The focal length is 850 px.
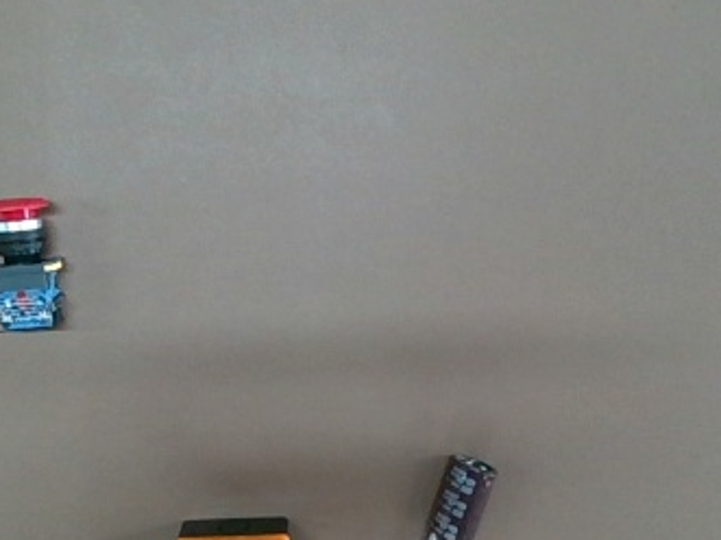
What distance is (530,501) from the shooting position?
0.563 m

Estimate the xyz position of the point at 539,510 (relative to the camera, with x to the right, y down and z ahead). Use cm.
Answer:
(12.1, 16.4, 56.5)

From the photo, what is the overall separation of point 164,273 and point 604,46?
306mm

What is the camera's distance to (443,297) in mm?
546

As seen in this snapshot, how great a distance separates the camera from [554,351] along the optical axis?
1.821 ft

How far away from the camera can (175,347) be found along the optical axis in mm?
533

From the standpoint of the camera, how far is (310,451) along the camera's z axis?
54.7cm

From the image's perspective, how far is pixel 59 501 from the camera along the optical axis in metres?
0.536

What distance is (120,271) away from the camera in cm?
52.6

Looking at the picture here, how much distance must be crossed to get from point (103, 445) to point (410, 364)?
20.7 cm

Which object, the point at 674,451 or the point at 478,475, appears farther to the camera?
the point at 674,451

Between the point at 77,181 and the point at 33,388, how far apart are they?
0.135 metres

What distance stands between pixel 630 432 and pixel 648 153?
0.182m

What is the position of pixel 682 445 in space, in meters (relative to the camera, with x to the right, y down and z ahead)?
(0.218, 0.119, 0.569)

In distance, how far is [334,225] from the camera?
0.535 meters

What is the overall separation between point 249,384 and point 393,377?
0.093 m

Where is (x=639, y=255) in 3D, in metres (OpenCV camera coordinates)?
(0.179, -0.008, 0.554)

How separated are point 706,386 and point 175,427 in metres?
0.354

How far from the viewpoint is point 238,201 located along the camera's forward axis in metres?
0.529

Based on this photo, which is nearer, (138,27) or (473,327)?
(138,27)
